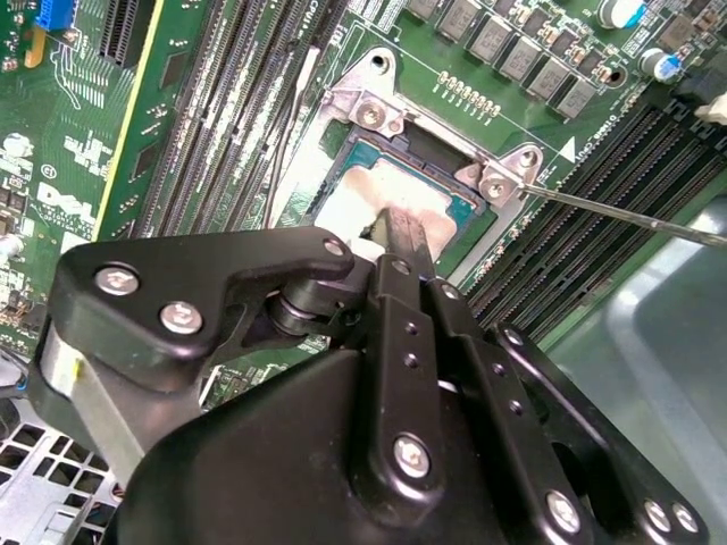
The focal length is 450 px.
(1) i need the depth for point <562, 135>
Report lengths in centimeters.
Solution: Roughly 14.2 cm.
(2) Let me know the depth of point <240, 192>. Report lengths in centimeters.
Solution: Roughly 15.5 cm.
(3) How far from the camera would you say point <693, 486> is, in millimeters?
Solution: Roughly 120 mm.
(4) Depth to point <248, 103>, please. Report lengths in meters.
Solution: Roughly 0.139 m.
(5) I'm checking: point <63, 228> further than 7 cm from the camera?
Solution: Yep.
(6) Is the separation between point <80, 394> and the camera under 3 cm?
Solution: Nope.
